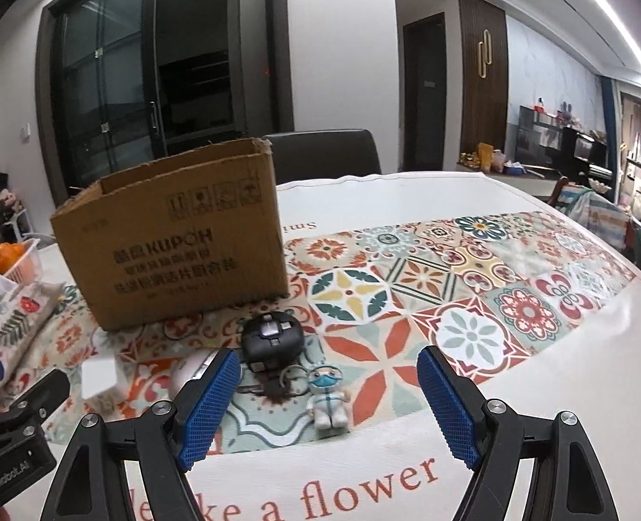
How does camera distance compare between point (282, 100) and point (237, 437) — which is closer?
point (237, 437)

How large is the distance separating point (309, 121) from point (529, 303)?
133.6 centimetres

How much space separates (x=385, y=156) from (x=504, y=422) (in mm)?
1616

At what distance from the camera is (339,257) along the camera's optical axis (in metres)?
0.353

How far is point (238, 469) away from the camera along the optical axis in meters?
0.138

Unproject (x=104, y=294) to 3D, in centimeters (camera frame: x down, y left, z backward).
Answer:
(3.0, 22.2, -22.0)

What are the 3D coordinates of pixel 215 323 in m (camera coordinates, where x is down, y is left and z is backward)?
(0.062, 0.105, -0.260)

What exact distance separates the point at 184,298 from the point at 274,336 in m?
0.112

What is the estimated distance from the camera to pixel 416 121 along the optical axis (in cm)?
321.7

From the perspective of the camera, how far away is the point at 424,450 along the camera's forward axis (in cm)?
14.3

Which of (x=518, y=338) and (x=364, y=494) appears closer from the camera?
(x=364, y=494)

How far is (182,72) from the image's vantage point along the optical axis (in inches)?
94.24

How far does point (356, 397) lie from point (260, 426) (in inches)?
2.87

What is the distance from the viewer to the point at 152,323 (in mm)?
258

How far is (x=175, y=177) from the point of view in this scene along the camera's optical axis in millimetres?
194

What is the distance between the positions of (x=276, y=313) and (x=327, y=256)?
140 mm

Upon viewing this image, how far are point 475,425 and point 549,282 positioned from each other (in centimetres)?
34.0

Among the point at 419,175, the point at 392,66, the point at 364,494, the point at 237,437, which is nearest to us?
the point at 364,494

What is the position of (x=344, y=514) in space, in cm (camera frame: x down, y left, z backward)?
(14.8, -1.3, -11.1)

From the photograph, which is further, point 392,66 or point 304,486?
point 392,66

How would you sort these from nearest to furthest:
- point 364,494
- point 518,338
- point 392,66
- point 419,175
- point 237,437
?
point 364,494, point 237,437, point 518,338, point 419,175, point 392,66

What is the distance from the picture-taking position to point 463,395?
0.072 meters

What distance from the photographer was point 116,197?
0.600 ft
